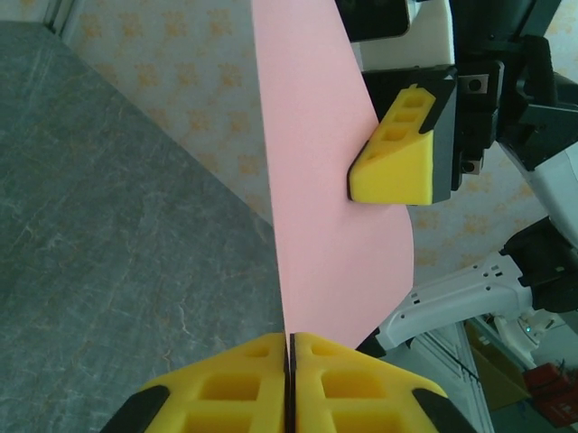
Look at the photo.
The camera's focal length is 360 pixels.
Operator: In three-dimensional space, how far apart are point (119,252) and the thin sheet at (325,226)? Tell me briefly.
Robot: It comes to 40.6 centimetres.
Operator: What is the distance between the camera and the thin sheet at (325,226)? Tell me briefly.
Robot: About 14.6 centimetres from the camera.
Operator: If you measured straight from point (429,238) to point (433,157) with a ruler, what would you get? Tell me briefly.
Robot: Just about 60.5 centimetres.
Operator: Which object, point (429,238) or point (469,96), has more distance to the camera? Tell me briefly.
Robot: My answer is point (429,238).
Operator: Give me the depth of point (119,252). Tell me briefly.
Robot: I'd estimate 47.2 centimetres.
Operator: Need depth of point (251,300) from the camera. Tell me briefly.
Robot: Looks like 57.8 centimetres.
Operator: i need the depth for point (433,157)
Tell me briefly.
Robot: 15.0 centimetres or so.
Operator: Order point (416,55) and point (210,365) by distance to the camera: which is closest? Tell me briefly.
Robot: Point (210,365) is in front.
